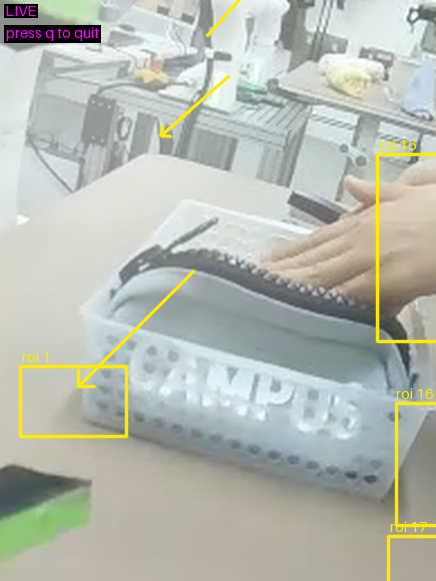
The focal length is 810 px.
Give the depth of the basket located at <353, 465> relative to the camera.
Approximately 18.6 inches.
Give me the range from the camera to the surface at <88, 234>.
Approximately 31.2 inches.
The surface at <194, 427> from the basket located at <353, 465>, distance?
Approximately 3.8 inches.
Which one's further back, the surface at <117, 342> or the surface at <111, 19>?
The surface at <111, 19>.
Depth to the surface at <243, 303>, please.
Approximately 19.2 inches.
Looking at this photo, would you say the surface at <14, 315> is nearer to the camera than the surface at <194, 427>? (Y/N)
N.
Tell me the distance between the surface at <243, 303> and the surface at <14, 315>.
Approximately 7.9 inches.
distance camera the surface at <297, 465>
Approximately 18.8 inches.
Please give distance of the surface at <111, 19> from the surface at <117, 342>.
Approximately 112.9 inches.
